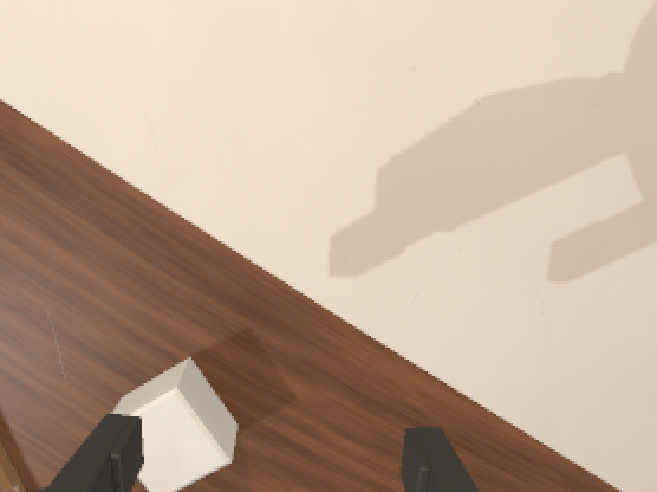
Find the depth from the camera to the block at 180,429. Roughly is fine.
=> roughly 0.18 m
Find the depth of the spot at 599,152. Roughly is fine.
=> roughly 0.21 m
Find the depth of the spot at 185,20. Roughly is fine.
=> roughly 0.19 m
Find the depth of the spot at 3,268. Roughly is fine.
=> roughly 0.20 m
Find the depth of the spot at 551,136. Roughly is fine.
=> roughly 0.20 m
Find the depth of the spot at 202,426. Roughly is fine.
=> roughly 0.18 m
